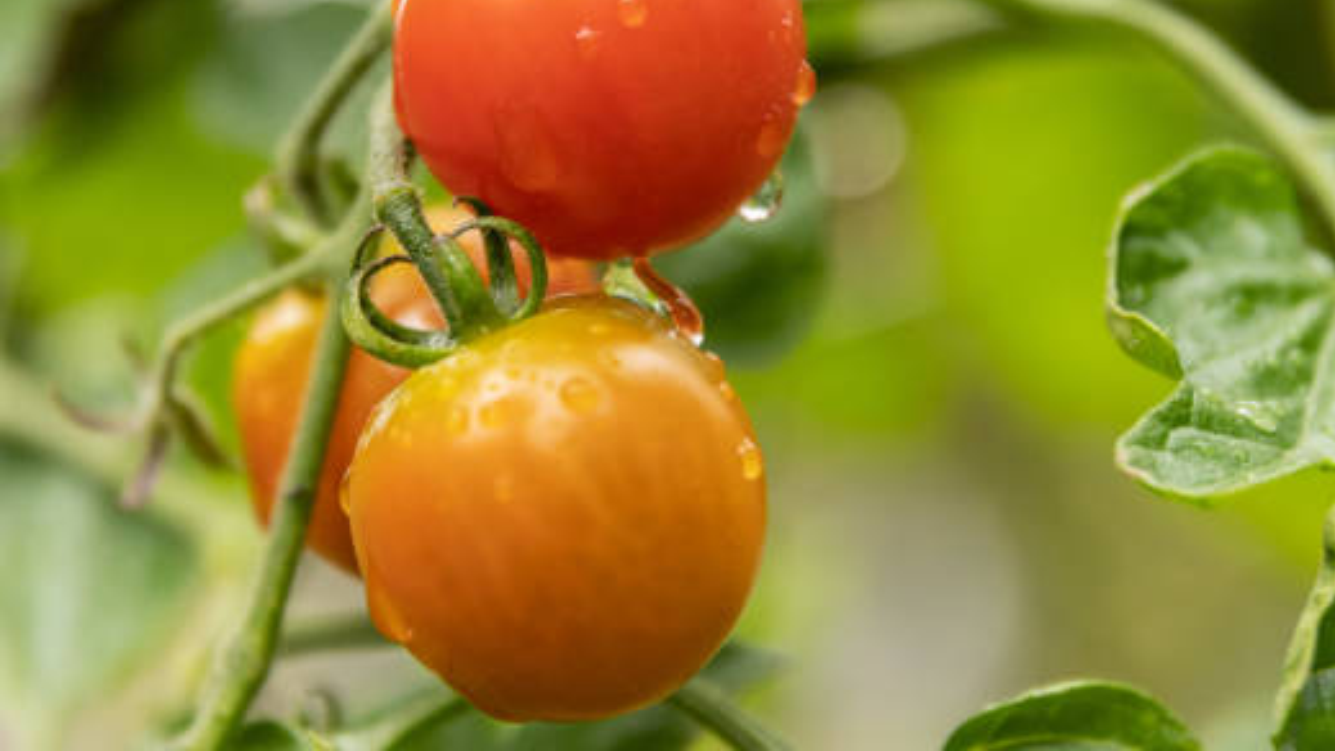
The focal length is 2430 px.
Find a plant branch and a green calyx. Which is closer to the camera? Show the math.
Plant branch: pixel (325, 111), depth ≈ 19.0 cm
Green calyx: pixel (441, 279), depth ≈ 16.8 cm
Compare the depths: 16.8 < 19.0
Closer: green calyx
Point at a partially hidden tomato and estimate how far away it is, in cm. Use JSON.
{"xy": [562, 513], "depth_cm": 16.2}
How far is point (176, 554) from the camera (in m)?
0.283
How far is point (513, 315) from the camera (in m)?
0.171
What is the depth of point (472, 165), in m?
0.169
